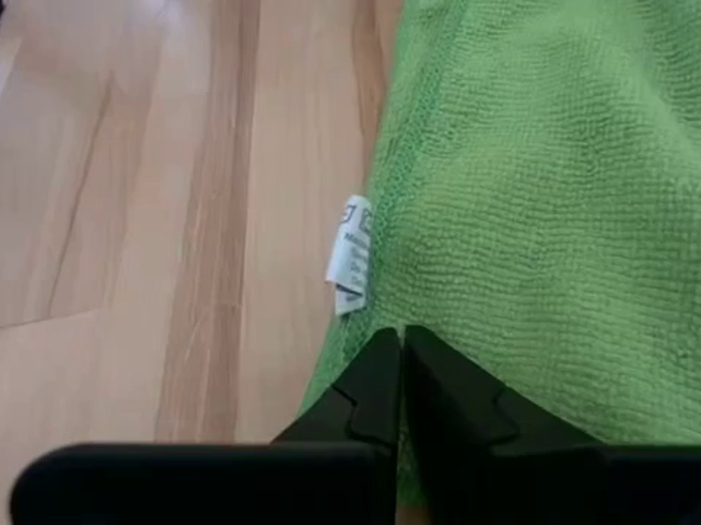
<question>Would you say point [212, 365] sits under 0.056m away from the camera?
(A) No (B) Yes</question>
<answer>(A) No</answer>
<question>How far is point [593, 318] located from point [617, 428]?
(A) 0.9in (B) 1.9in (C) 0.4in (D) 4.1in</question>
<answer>(A) 0.9in</answer>
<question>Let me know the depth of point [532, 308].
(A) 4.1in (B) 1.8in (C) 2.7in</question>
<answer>(A) 4.1in</answer>
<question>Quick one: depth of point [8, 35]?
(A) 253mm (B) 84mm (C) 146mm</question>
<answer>(A) 253mm</answer>
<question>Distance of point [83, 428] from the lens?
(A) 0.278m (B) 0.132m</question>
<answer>(B) 0.132m</answer>
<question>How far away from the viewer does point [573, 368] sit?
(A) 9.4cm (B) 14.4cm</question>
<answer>(A) 9.4cm</answer>
